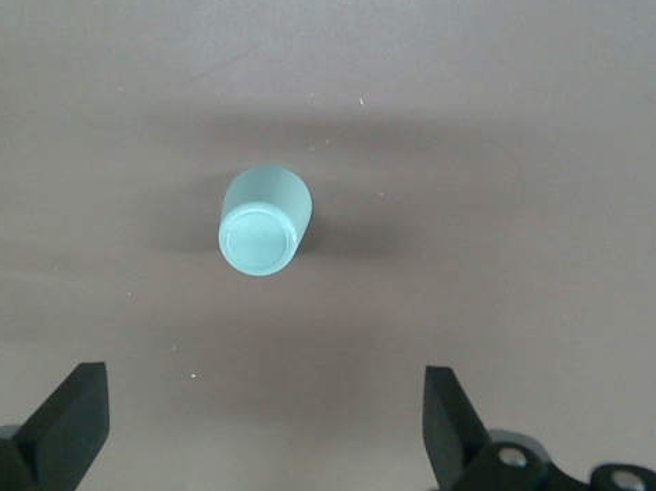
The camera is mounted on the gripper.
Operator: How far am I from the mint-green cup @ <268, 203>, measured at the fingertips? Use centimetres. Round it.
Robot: roughly 23 centimetres
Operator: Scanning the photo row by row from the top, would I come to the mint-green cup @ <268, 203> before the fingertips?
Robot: yes
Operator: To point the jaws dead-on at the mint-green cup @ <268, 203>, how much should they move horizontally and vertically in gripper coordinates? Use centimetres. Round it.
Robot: 1 centimetre to the left, 2 centimetres up
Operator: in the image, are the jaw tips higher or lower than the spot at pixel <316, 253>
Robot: lower
